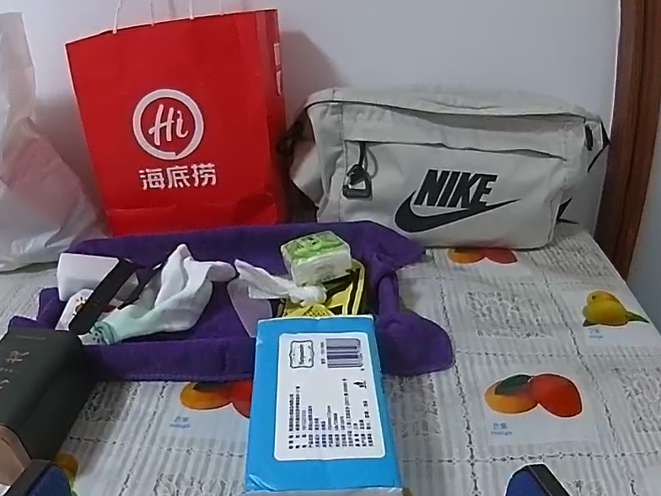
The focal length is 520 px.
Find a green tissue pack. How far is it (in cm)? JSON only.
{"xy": [319, 256], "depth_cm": 45.0}
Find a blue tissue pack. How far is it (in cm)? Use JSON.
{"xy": [323, 419], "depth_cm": 31.2}
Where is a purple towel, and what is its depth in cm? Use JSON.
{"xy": [212, 347], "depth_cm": 41.4}
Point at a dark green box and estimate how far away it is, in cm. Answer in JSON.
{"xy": [18, 411], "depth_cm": 32.9}
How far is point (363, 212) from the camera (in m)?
0.573
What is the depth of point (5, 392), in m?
0.341
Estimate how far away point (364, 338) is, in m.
0.371
